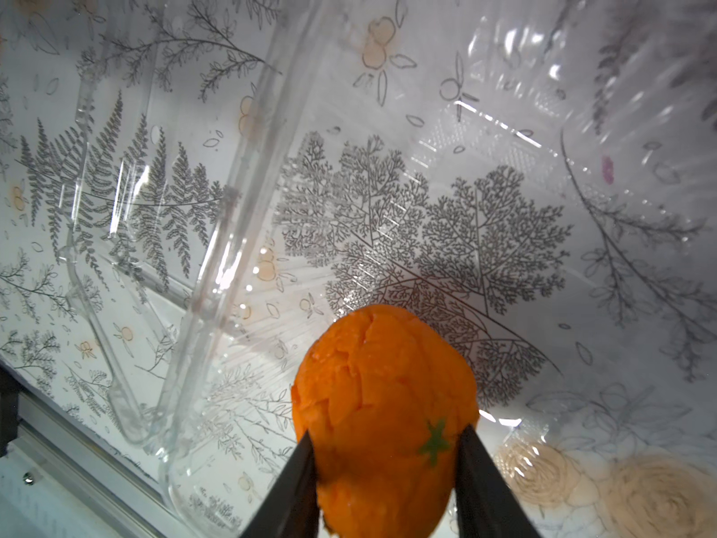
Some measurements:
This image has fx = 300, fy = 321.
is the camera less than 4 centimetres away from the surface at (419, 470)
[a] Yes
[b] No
[b] No
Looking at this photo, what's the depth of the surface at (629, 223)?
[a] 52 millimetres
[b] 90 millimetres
[b] 90 millimetres
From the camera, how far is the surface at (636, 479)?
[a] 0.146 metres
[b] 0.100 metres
[b] 0.100 metres
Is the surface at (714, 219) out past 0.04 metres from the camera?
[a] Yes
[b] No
[a] Yes
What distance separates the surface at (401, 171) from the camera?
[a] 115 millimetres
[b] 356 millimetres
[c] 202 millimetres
[a] 115 millimetres
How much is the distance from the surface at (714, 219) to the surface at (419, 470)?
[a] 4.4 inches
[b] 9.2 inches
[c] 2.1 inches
[a] 4.4 inches
